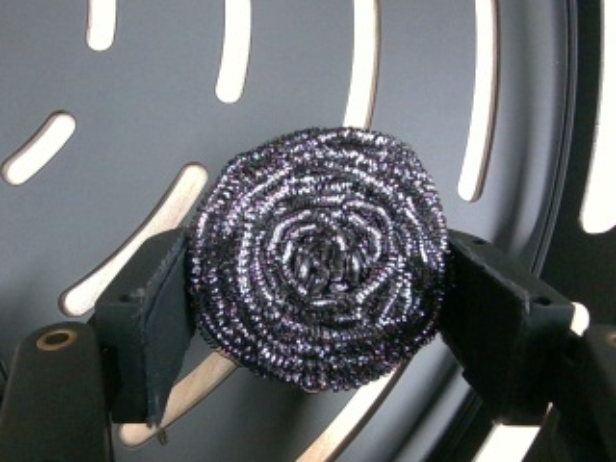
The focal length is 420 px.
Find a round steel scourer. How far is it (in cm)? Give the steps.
Position in the image: (318, 235)
Endpoints: (317, 129), (317, 389)
Size in pixels = 389 − 129 = 260 px
True size ≈ 4.6 cm
Depth = focal length × true size ÷ size in pixels = 420 × 4.6 ÷ 260 = 7.4 cm
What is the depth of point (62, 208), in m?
0.120
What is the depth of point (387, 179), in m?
0.073
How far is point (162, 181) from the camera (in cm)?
12.3
